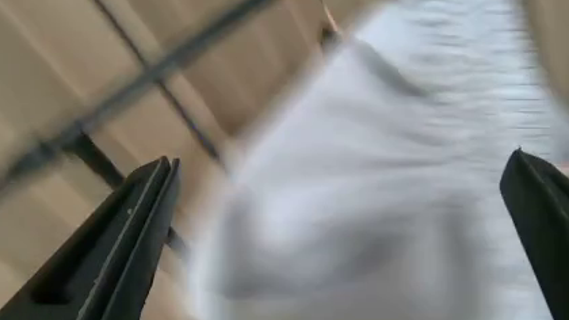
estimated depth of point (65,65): 27.4 inches
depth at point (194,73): 30.4 inches
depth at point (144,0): 27.8 inches
